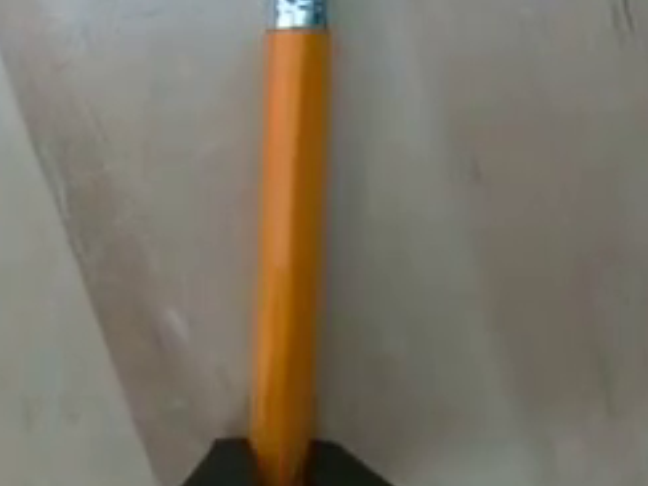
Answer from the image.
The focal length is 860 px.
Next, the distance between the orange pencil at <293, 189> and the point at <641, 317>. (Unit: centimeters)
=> About 5.2 cm apart.
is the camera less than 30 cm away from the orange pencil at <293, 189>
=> yes
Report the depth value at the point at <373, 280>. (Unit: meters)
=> The depth is 0.113 m.
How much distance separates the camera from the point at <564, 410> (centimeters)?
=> It's roughly 12.0 cm from the lens.
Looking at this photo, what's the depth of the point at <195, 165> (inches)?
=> About 4.2 in.
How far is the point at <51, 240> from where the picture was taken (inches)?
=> Estimated at 4.1 in.
